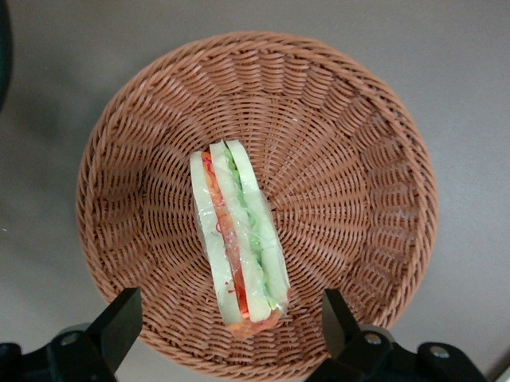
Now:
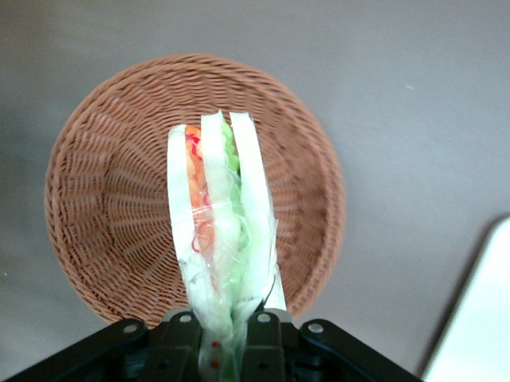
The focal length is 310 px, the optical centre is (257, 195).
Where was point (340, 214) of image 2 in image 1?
[423, 267]
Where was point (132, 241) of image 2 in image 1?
[165, 232]
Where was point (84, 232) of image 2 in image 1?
[115, 211]
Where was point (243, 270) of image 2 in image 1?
moved
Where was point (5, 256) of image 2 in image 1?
[9, 210]
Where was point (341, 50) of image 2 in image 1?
[461, 79]
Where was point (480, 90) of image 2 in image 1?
out of view
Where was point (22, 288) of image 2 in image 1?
[20, 251]
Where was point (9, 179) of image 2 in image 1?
[36, 123]
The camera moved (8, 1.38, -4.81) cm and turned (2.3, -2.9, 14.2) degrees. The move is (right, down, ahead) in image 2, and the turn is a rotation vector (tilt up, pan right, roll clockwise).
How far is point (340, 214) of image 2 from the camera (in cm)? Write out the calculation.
Match in image 1: (423, 267)
Lens distortion: small
Without the rotation = (423, 267) rotated by (-2.3, 2.9, -14.2) degrees = (460, 236)
Parallax in x = 460 - 340 = 120 px
Pixels from centre = 460 - 257 = 203 px
Depth = (focal length × move right - pixels from centre × move ahead) / parallax = (310 × 8 - 203 × (-4.81)) / 120 = (2480 - (-976.43)) / 120 = 3456.43 / 120 = 28.8 cm
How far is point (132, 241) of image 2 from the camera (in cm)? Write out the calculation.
Match in image 1: (165, 232)
Lens distortion: small
Without the rotation = (165, 232) rotated by (-2.3, 2.9, -14.2) degrees = (194, 263)
Parallax in x = 194 - 132 = 62 px
Pixels from centre = 194 - 257 = -63 px
Depth = (focal length × move right - pixels from centre × move ahead) / parallax = (310 × 8 - (-63) × (-4.81)) / 62 = (2480 - 303.03) / 62 = 2176.97 / 62 = 35.1 cm
